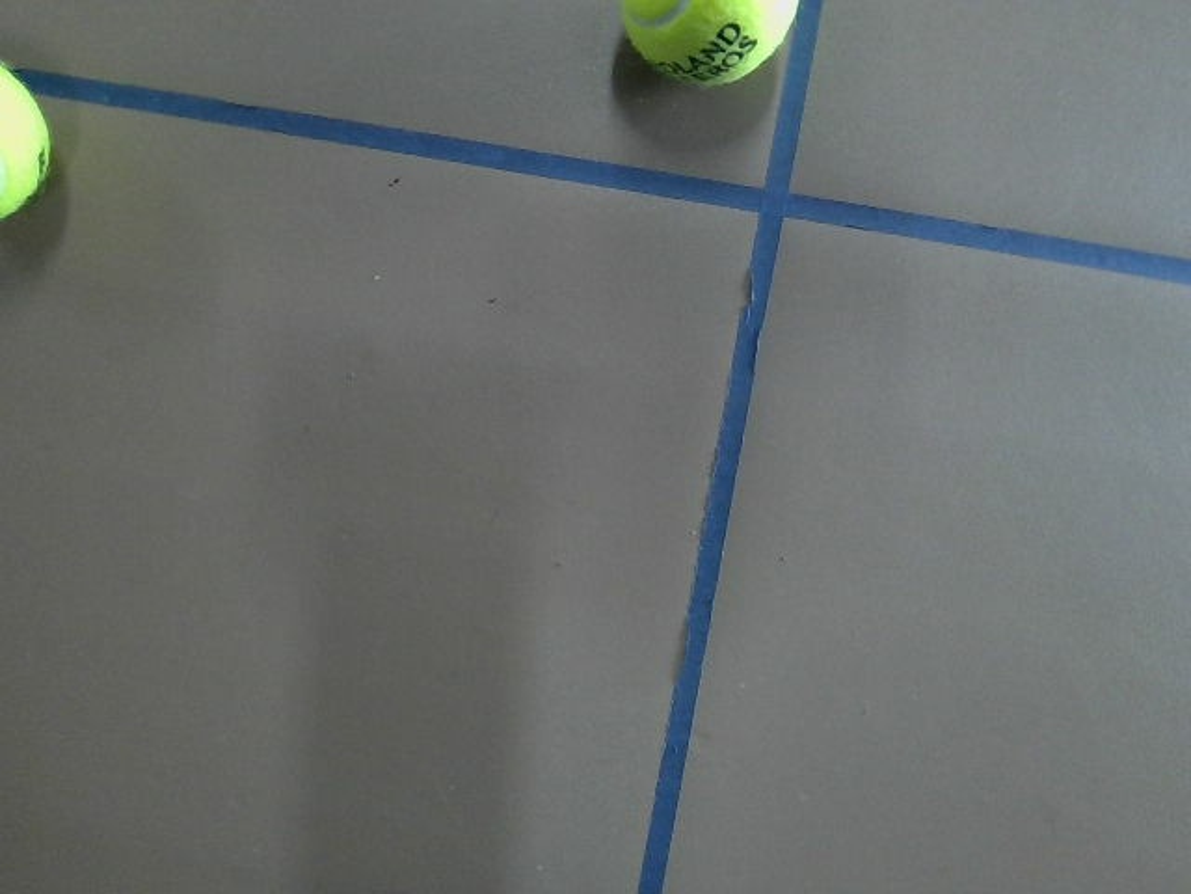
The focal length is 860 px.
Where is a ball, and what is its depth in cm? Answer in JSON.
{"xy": [700, 41], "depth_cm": 31.2}
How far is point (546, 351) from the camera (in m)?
0.36
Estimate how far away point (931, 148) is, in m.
0.36
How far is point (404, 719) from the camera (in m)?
0.37
